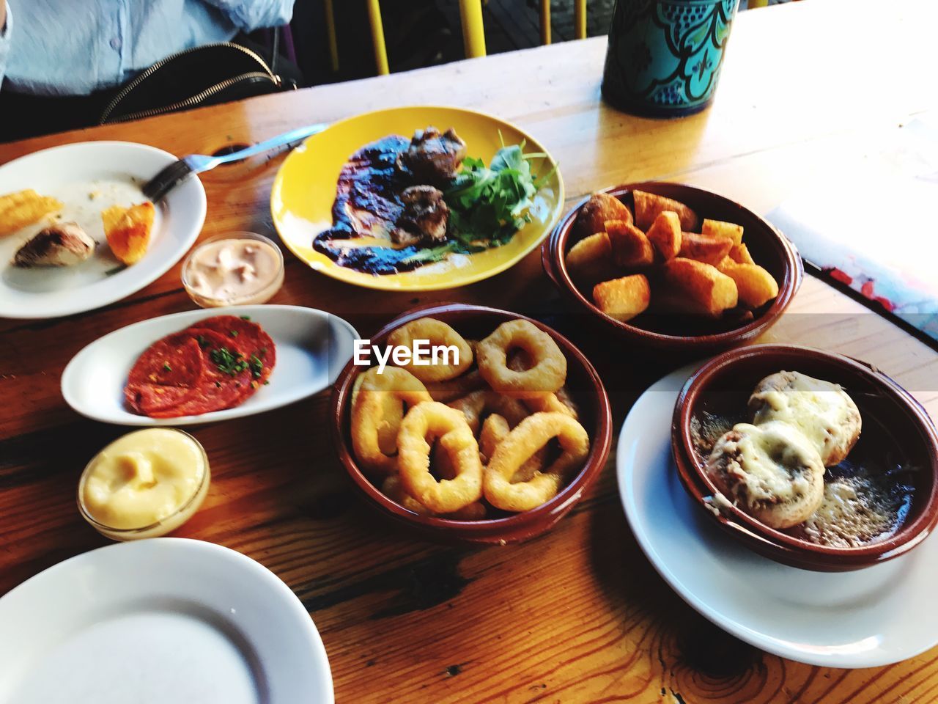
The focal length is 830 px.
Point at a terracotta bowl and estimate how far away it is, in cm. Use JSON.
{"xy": [499, 523], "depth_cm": 39.0}
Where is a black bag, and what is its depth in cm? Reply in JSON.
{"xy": [194, 83], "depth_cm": 83.7}
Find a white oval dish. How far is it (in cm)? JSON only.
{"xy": [287, 384], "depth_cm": 49.1}
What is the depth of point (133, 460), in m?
0.425
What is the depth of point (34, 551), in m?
0.426
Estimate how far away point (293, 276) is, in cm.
57.2
